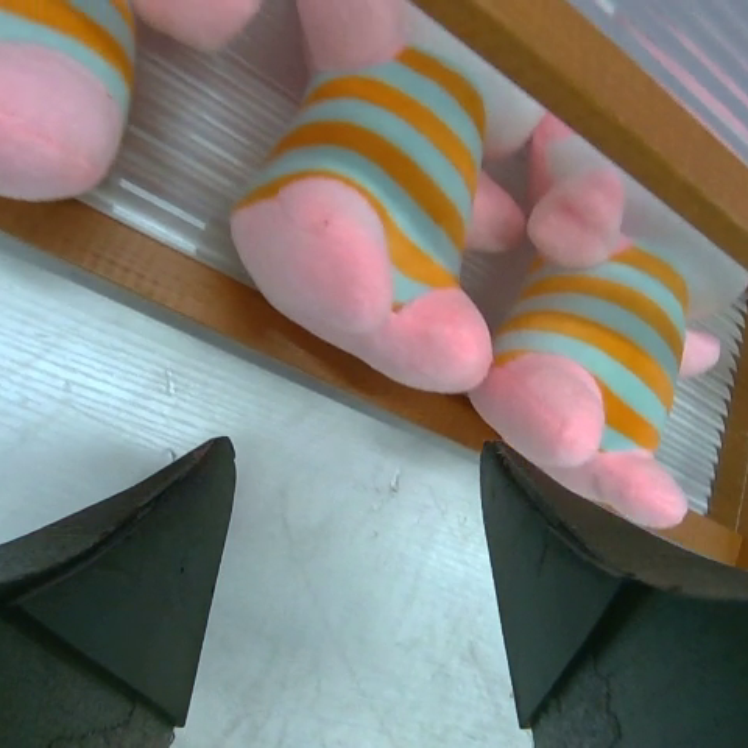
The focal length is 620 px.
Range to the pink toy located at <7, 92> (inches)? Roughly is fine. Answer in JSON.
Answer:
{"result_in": 5}
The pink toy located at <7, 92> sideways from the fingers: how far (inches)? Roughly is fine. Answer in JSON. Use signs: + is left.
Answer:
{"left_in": 3}
